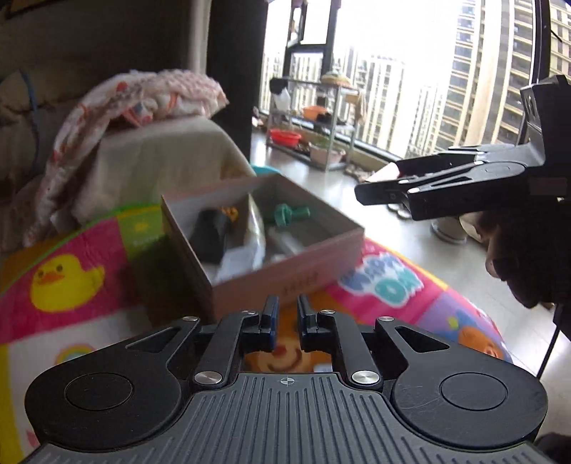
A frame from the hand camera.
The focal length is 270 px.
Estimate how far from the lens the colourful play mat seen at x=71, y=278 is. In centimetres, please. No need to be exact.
27 centimetres
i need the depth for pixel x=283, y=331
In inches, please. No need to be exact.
10 inches
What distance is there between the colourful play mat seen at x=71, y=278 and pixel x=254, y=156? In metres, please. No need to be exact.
2.33 metres
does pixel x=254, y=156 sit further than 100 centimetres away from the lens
yes
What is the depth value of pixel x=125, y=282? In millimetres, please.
285 millimetres
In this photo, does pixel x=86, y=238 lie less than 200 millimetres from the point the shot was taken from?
no
